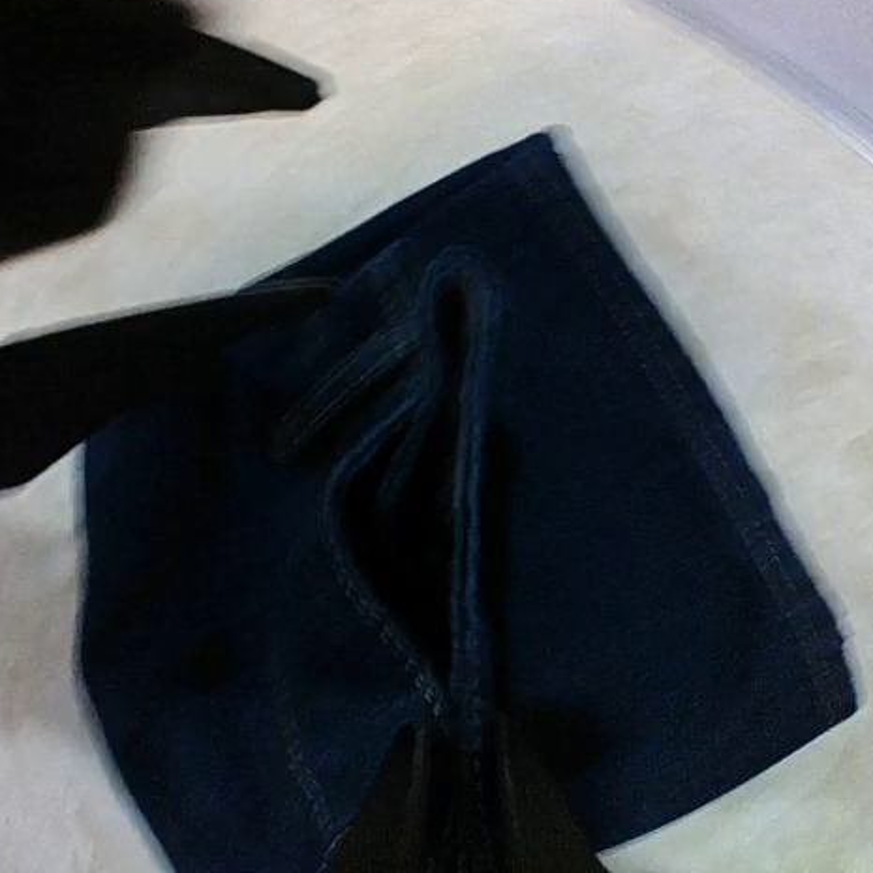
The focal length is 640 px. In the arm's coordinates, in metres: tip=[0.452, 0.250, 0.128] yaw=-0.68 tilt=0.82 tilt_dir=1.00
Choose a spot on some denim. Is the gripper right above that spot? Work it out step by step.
Denim: pixel (447, 502)
Where the gripper would land: (501, 704)
Error right in the picture ≈ -0.014 m
Error up in the picture ≈ 0.067 m
Picture right, in the arm's axes = (cos(yaw), sin(yaw)) = (cos(-0.68), sin(-0.68)) = (0.778, -0.629)
Picture up, in the arm's axes = (-sin(yaw), cos(yaw)) = (0.629, 0.778)
Move = error right × picture right + error up × picture up = -0.014 × (0.778, -0.629) + 0.067 × (0.629, 0.778) = (0.031, 0.061) m
Goal = tip + move = (0.452, 0.250) + (0.031, 0.061) = (0.483, 0.311) m
Length of the move = √(0.031² + 0.061²) = 0.068 m
Lined up (within 0.02 m)? 0.068 ≥ 0.02, so no
